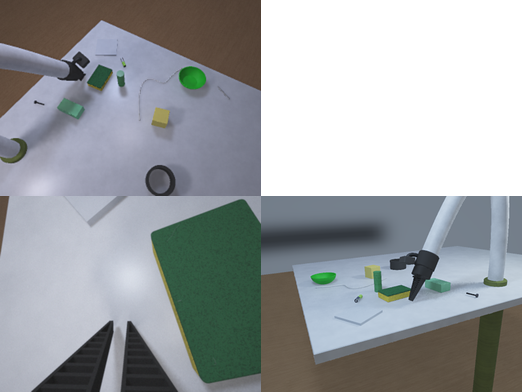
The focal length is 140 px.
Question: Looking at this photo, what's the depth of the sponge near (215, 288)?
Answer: Approx. 9.1 cm.

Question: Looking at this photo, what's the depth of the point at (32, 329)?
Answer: Approx. 14.7 cm.

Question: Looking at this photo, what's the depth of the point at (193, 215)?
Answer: Approx. 13.8 cm.

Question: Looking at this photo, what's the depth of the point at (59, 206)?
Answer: Approx. 18.3 cm.

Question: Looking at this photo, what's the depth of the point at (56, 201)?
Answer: Approx. 18.7 cm.

